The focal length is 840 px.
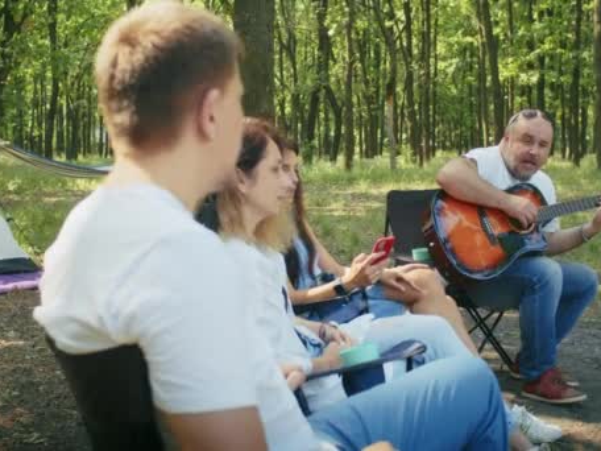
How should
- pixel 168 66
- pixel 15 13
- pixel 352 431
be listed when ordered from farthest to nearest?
pixel 15 13, pixel 352 431, pixel 168 66

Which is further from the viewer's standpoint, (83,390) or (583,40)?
(583,40)

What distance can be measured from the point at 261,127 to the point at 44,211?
8.92 m

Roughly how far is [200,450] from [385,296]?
8.81ft

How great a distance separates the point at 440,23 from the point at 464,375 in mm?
29282

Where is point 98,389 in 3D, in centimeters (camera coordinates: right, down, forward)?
(-34, 28, 142)

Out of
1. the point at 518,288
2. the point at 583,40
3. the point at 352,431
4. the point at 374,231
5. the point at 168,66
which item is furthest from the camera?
the point at 583,40

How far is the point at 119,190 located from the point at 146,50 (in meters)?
0.23

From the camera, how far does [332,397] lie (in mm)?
2551

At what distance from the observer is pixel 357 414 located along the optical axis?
2082 mm

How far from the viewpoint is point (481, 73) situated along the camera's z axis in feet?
73.6

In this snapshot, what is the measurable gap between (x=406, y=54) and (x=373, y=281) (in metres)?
20.1

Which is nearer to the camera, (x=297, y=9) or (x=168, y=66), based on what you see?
(x=168, y=66)

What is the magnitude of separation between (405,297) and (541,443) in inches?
34.0

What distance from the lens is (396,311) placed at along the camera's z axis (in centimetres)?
393

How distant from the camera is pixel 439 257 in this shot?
445 cm

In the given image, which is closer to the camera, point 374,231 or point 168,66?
point 168,66

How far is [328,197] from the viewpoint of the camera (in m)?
14.1

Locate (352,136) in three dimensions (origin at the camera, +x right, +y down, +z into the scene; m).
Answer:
(1.20, -2.04, 19.20)

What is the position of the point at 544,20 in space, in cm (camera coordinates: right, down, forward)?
(698, -586, 2369)

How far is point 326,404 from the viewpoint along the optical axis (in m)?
2.55

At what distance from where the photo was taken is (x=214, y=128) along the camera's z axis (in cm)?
140

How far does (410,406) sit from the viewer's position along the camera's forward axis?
6.91 ft
